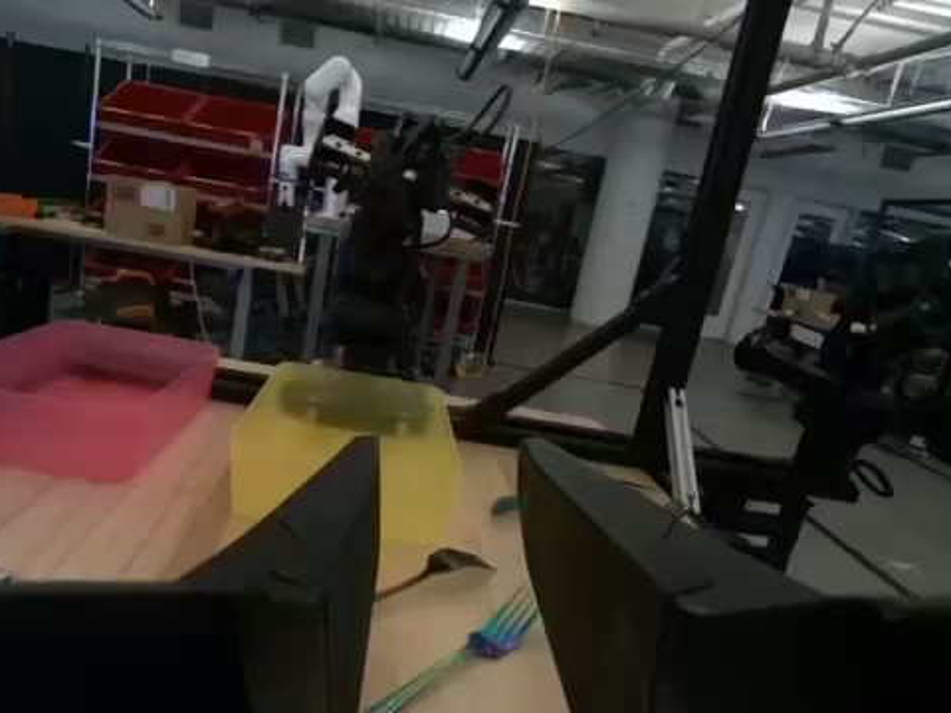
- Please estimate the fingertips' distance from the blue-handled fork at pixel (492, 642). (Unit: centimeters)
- Roughly 33.8 centimeters
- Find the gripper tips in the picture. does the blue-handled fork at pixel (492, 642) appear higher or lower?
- Lower
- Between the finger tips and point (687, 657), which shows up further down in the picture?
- Point (687, 657)
